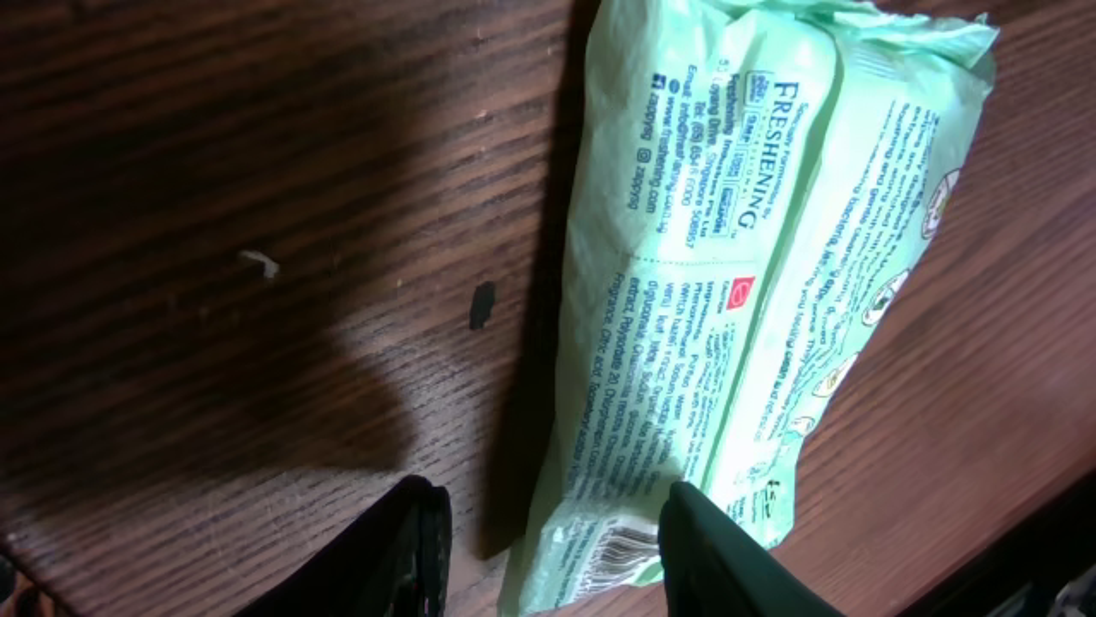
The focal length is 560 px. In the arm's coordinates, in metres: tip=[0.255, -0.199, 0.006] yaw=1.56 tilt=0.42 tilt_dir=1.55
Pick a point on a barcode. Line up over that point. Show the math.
Barcode: pixel (625, 551)
Going straight down, the gripper lands at: (544, 507)
Error right in the picture ≈ 0.015 m
Error up in the picture ≈ -0.014 m
Picture right, in the arm's axes = (cos(yaw), sin(yaw)) = (cos(1.56), sin(1.56)) = (0.011, 1.000)
Picture up, in the arm's axes = (-sin(yaw), cos(yaw)) = (-1.000, 0.011)
Move = error right * picture right + error up * picture up = 0.015 * (0.011, 1.000) + (-0.014) * (-1.000, 0.011) = (0.014, 0.015) m
Target = tip + move = (0.255, -0.199) + (0.014, 0.015) = (0.269, -0.184) m
Distance to move = sqrt(0.014^2 + 0.015^2) = 0.021 m
Lined up before moving (within 0.02 m)? 0.021 >= 0.02, so no
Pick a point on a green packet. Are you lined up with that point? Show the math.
Green packet: pixel (781, 110)
Going straight down, the gripper lands at: (544, 507)
Error right in the picture ≈ 0.031 m
Error up in the picture ≈ 0.064 m
Picture right, in the arm's axes = (cos(yaw), sin(yaw)) = (cos(1.56), sin(1.56)) = (0.011, 1.000)
Picture up, in the arm's axes = (-sin(yaw), cos(yaw)) = (-1.000, 0.011)
Move = error right * picture right + error up * picture up = 0.031 * (0.011, 1.000) + 0.064 * (-1.000, 0.011) = (-0.064, 0.032) m
Target = tip + move = (0.255, -0.199) + (-0.064, 0.032) = (0.191, -0.167) m
Distance to move = sqrt((-0.064)^2 + 0.032^2) = 0.072 m
Lined up (within 0.02 m)? 0.072 >= 0.02, so no
